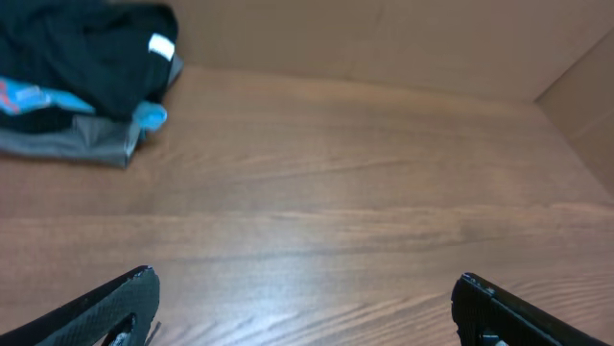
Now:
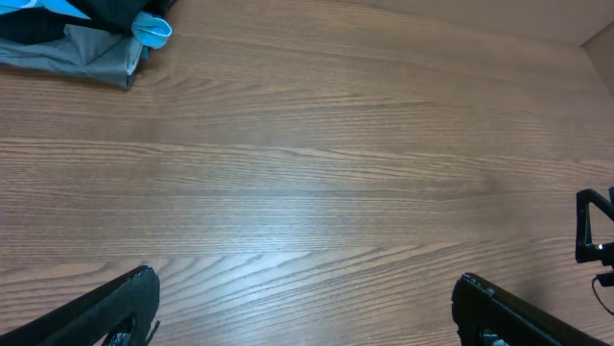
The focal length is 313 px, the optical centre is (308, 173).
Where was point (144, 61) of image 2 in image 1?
[141, 142]
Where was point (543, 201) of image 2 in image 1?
[519, 246]
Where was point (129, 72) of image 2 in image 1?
[127, 153]
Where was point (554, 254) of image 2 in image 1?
[538, 298]
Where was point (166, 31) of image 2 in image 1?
[162, 115]
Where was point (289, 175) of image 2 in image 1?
[276, 238]
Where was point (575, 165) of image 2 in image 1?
[544, 210]
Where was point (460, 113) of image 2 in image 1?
[432, 169]
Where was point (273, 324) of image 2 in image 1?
out of view
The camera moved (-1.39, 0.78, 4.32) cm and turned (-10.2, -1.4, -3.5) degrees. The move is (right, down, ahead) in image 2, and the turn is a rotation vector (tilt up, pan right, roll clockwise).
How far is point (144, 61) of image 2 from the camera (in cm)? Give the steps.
Match in image 1: (141, 142)
Lens distortion: small
Corrected for the turn = (141, 142) rotated by (10.2, 1.4, 3.5) degrees = (149, 75)
Shift in y = 75 - 61 = 14 px
Pixels from centre = 75 - 173 = -98 px
Depth = (focal length × move down - pixels from centre × move ahead) / shift = (313 × 0.78 - (-98) × 4.32) / 14 = (244.14 - (-423.36)) / 14 = 667.5 / 14 = 47.7 cm
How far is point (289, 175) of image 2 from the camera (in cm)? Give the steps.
Match in image 1: (276, 238)
Lens distortion: small
Corrected for the turn = (276, 238) rotated by (10.2, 1.4, 3.5) degrees = (282, 180)
Shift in x = 282 - 289 = -7 px, too small to triangulate
Depth ≈ 47.5 cm
